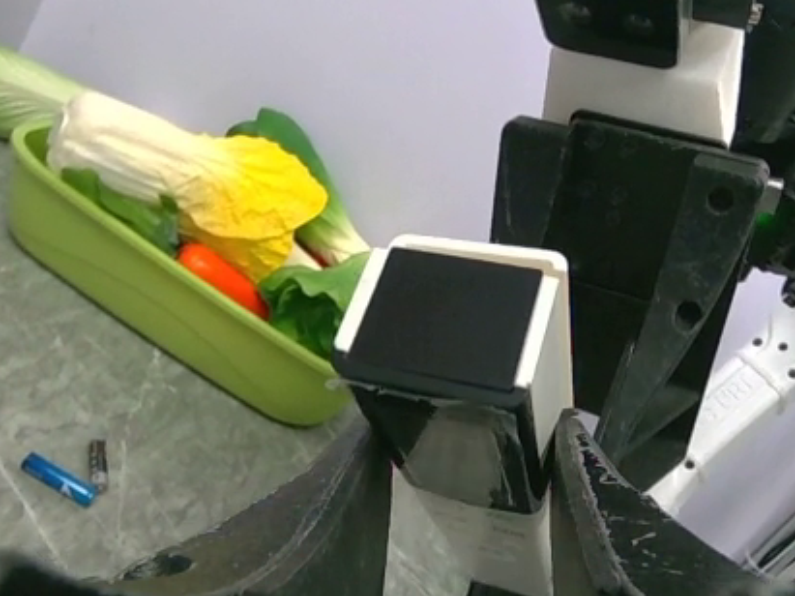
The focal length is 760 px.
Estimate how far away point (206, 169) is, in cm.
59.9
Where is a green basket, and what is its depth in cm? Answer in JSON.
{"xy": [76, 240], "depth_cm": 57.3}
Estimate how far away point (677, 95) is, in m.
0.221
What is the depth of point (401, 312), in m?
0.116
